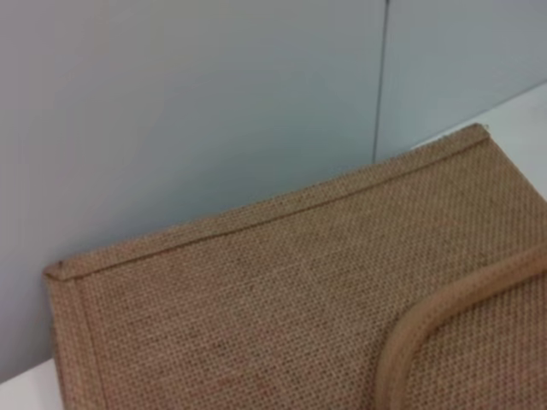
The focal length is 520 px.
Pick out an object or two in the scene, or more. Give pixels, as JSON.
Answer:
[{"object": "strap", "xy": [427, 328]}]

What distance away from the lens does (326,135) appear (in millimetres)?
343

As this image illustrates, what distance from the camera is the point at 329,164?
1.175 feet

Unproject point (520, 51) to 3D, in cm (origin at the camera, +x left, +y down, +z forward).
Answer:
(-22.2, -13.7, 46.3)

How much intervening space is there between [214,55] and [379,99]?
0.148 metres

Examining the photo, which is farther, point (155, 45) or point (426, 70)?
point (426, 70)

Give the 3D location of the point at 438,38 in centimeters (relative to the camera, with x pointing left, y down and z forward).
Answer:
(-12.4, -12.2, 38.0)

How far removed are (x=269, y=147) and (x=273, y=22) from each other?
0.072 meters

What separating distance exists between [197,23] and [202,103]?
0.130 feet

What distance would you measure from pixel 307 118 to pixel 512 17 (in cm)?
22.8

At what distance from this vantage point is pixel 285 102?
30.6 cm

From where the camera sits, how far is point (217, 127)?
28.2cm

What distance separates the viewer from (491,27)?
418 mm

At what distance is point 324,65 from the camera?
31.6 centimetres

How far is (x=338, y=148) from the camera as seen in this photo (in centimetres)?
35.7

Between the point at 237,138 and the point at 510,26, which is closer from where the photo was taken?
the point at 237,138

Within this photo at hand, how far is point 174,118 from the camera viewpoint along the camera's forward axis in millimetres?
262

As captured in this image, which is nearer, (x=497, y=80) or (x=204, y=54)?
(x=204, y=54)
